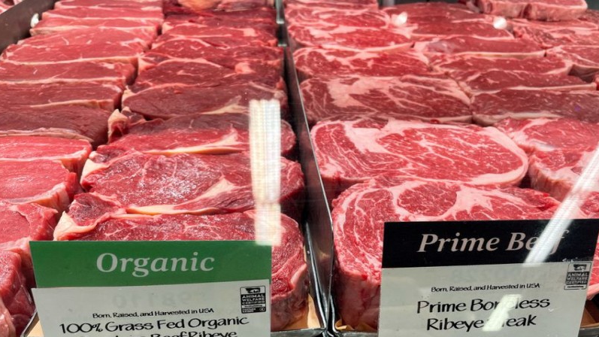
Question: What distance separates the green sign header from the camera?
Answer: The image puts the green sign header at a depth of 382 mm.

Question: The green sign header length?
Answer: The overall length of the green sign header works out to 115 mm.

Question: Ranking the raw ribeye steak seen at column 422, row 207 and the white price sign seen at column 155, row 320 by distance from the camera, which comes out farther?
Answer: Between the raw ribeye steak seen at column 422, row 207 and the white price sign seen at column 155, row 320, the more distant from the lens is the raw ribeye steak.

